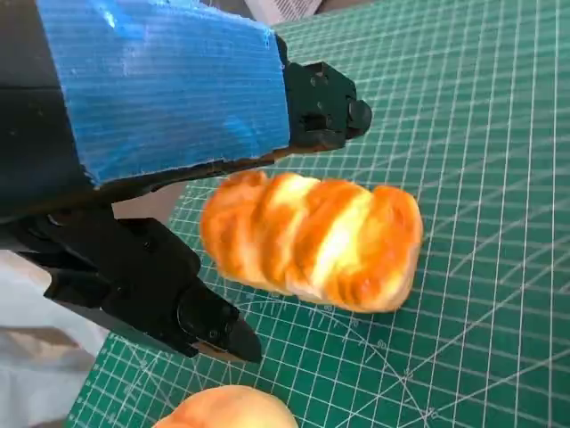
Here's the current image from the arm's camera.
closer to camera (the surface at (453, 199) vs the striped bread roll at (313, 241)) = striped bread roll at (313, 241)
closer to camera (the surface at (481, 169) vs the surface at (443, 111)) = surface at (481, 169)
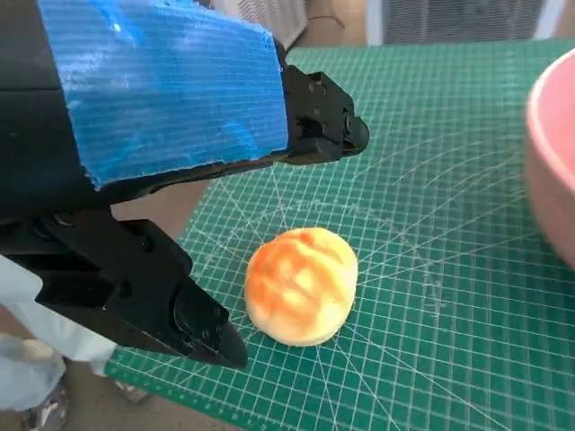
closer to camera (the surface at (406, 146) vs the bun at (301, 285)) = bun at (301, 285)
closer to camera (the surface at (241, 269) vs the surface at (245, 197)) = surface at (241, 269)
